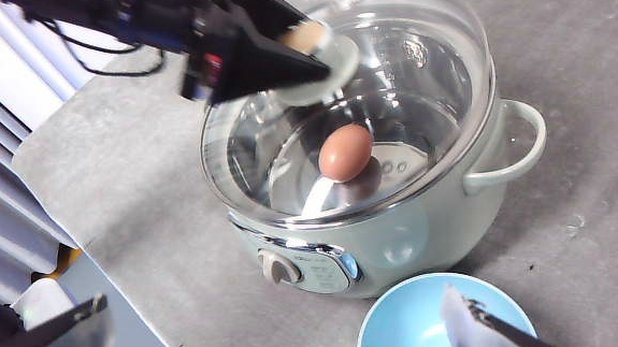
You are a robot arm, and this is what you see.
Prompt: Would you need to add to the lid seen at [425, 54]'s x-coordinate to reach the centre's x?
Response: No

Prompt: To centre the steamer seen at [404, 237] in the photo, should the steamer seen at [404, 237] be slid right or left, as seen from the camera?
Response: Left

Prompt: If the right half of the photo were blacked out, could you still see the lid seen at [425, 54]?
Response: No

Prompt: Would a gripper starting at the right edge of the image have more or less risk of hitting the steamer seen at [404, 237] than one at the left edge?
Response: More

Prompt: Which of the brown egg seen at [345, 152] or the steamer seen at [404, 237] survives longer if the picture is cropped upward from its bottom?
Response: The brown egg

